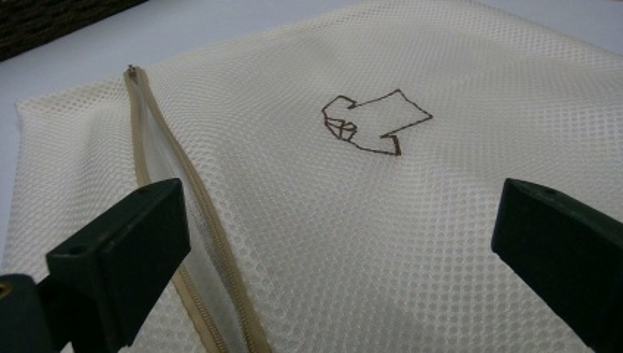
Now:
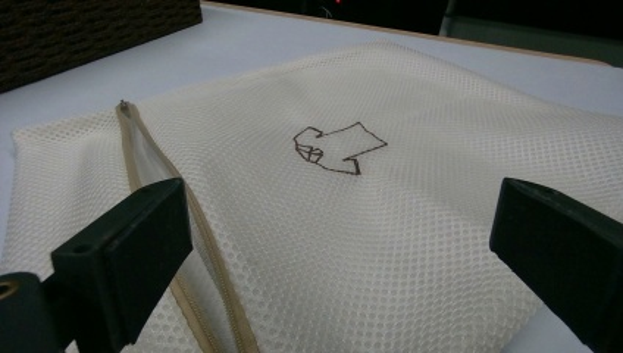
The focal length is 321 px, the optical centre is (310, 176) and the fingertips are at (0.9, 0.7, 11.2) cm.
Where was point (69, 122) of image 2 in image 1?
[75, 91]
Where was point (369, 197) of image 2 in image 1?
[411, 184]
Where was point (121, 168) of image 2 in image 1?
[128, 145]
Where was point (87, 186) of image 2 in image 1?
[93, 166]
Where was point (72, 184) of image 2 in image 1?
[78, 164]
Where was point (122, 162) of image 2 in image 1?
[130, 138]
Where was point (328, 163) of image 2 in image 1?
[362, 142]
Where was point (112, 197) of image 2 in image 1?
[117, 183]
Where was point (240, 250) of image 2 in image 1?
[254, 246]
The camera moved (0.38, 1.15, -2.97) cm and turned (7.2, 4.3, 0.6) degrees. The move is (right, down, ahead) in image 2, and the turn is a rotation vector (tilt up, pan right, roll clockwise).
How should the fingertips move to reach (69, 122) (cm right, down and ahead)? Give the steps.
Match in image 1: (75, 91)
Lens distortion: small
Without the rotation = (75, 91) rotated by (-7.2, -4.3, -0.6) degrees = (42, 132)
Shift in x = 42 - 69 = -27 px
Pixels from centre = 42 - 310 = -268 px
Depth = (focal length × move right - pixels from centre × move ahead) / shift = (321 × 0.38 - (-268) × (-2.97)) / (-27) = (121.98 - 795.96) / (-27) = -673.98 / (-27) = 25.0 cm
Right of the camera ≈ -19.0 cm
Down from the camera ≈ -4.2 cm
Offset = (right, down, depth) - fingertips = (-19.0, -4.2, 25.0) - (0.9, 0.7, 11.2) = (-19.9, -4.9, 13.8) cm
Between the fingers? no
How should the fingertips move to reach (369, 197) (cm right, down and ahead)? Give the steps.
Match in image 1: (411, 184)
Lens distortion: small
Without the rotation = (411, 184) rotated by (-7.2, -4.3, -0.6) degrees = (386, 223)
Shift in y = 223 - 197 = 26 px
Pixels from centre = 223 - 176 = 47 px
Depth = (focal length × move down - pixels from centre × move ahead) / shift = (321 × 1.15 - 47 × (-2.97)) / 26 = (369.15 - (-139.59)) / 26 = 508.74 / 26 = 19.6 cm
Right of the camera = (x - centre x) × depth / focal length = (369 - 310) × 19.6 / 321 = 3.6 cm
Down from the camera = (y - centre y) × depth / focal length = (197 - 176) × 19.6 / 321 = 1.3 cm
Offset = (right, down, depth) - fingertips = (3.6, 1.3, 19.6) - (0.9, 0.7, 11.2) = (2.7, 0.6, 8.4) cm
Between the fingers? no
